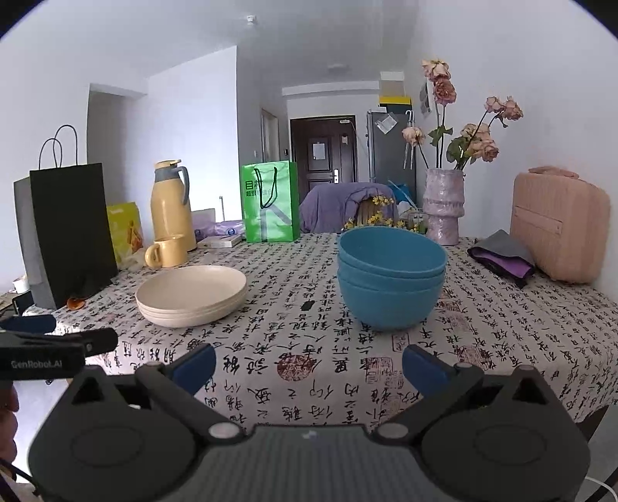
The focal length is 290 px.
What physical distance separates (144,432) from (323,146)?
538.5 centimetres

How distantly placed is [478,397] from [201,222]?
42.78 inches

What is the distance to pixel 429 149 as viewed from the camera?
91.97 inches

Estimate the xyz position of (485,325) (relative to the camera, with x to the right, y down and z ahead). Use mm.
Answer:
(257, 67, 362)

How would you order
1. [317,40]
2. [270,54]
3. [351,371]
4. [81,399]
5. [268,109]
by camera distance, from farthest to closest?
[268,109] → [270,54] → [317,40] → [351,371] → [81,399]

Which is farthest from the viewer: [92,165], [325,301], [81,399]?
[92,165]

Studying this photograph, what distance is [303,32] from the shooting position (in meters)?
2.302

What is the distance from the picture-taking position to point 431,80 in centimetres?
58.2

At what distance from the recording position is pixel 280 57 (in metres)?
2.953

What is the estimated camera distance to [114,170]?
10.721ft

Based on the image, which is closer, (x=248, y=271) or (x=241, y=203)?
(x=248, y=271)

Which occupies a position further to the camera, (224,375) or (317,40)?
(317,40)

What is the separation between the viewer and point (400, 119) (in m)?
2.880

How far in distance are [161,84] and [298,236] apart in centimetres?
352.9

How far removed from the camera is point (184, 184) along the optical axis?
80.9 cm

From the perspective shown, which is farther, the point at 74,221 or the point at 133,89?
the point at 133,89

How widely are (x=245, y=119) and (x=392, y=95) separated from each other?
2.073 metres

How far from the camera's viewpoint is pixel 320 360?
0.323 meters

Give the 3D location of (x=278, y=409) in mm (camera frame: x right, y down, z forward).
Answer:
(-36, 146, 299)

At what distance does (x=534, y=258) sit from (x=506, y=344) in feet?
1.338

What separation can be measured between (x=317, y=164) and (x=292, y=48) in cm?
241.6

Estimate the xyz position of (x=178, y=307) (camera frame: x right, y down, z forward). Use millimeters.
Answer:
(-235, 51, 474)

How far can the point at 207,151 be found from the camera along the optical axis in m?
2.974
